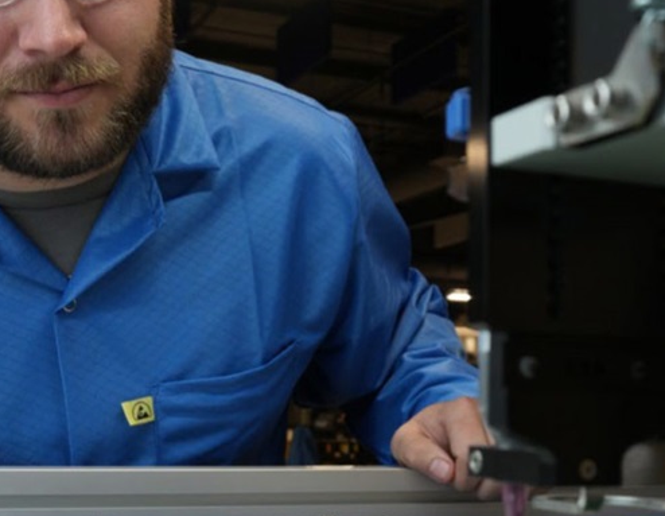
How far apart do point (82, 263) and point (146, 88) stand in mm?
234

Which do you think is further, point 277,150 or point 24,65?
point 277,150

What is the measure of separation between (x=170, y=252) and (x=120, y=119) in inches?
8.5

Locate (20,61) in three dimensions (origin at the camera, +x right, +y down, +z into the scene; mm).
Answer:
(-350, -223, 1445)

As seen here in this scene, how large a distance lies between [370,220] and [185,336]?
1.19 feet

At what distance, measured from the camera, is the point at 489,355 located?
66 cm

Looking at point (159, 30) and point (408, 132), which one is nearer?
point (159, 30)

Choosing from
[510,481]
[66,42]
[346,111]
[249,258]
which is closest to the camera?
[510,481]

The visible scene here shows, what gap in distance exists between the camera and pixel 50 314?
160 cm

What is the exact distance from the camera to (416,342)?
70.8 inches

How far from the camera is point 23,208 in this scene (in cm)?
165

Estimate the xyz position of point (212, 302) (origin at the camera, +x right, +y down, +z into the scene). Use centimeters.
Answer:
(-16, 6, 168)

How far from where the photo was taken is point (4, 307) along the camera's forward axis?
5.24 feet

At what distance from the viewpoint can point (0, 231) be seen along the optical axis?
1.62 m

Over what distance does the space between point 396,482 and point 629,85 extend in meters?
0.91

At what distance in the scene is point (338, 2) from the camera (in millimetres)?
9249

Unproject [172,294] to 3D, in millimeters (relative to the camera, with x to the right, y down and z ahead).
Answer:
(-207, 47, 1666)

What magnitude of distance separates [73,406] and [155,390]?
100 mm

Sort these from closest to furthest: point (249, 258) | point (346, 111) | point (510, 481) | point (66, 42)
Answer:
point (510, 481), point (66, 42), point (249, 258), point (346, 111)

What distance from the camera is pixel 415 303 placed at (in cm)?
187

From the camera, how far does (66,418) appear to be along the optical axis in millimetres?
1583

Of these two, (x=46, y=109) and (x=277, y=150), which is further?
(x=277, y=150)

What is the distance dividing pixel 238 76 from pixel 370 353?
0.49 metres
